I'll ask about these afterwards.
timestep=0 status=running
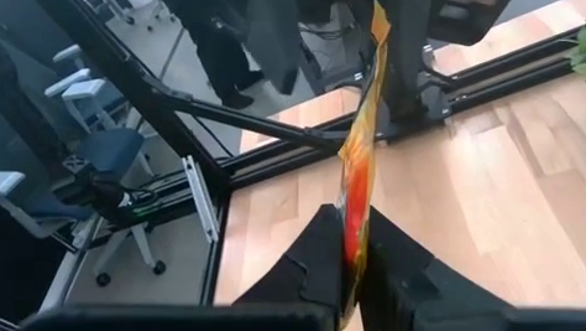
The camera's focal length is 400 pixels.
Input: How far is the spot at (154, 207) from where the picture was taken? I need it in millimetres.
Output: 818 millimetres
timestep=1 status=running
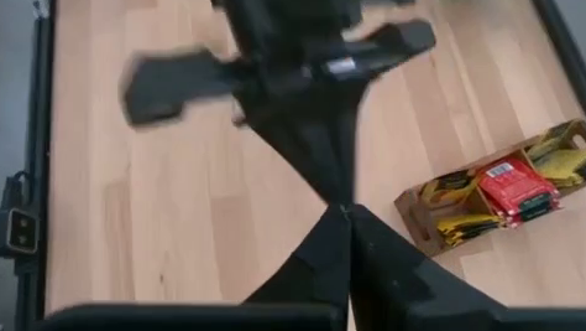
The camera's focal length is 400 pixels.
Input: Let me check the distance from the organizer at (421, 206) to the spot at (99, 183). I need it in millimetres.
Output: 383 millimetres
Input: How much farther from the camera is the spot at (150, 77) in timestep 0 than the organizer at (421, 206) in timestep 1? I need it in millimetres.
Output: 173 millimetres
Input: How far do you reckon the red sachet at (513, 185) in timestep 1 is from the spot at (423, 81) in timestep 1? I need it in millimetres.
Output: 192 millimetres
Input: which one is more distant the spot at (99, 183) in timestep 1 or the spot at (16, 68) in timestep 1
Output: the spot at (16, 68) in timestep 1
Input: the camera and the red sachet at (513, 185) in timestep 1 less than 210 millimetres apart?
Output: no
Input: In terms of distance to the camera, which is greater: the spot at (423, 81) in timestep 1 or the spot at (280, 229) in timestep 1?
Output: the spot at (423, 81) in timestep 1
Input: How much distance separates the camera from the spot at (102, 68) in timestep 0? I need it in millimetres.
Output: 582 millimetres
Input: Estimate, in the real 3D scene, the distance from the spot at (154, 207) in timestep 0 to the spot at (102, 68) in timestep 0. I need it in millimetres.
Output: 324 millimetres
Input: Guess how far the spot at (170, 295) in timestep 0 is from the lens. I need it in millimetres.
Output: 1860 millimetres
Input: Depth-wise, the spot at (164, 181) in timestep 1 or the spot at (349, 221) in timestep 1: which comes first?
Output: the spot at (349, 221) in timestep 1
